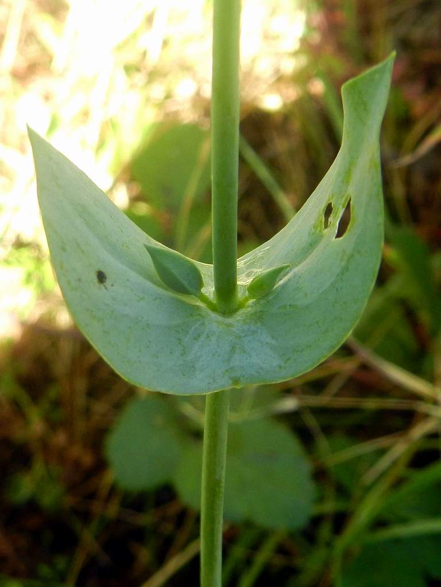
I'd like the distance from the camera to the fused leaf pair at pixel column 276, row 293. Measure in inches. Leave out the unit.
4

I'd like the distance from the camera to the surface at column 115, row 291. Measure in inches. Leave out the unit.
4

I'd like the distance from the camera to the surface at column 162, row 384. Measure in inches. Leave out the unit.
4

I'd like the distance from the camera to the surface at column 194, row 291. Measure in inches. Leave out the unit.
4

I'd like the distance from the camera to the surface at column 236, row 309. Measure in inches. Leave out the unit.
4

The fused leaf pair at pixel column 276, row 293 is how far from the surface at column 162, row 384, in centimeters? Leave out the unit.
2

